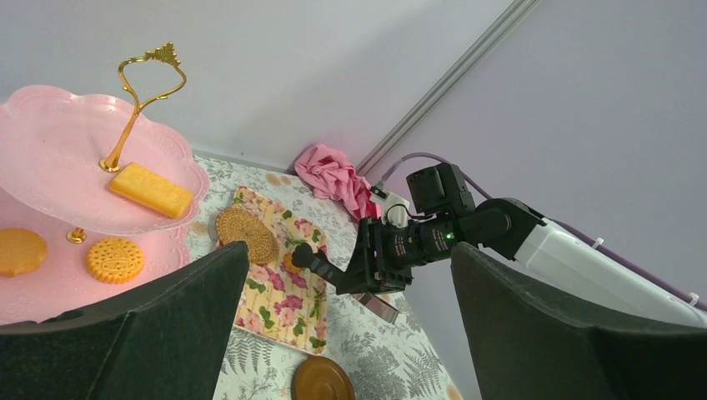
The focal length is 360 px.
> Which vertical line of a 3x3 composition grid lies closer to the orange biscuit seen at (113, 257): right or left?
Left.
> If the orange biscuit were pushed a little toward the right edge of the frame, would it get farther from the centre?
No.
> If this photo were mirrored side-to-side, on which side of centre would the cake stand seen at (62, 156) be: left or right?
Right.
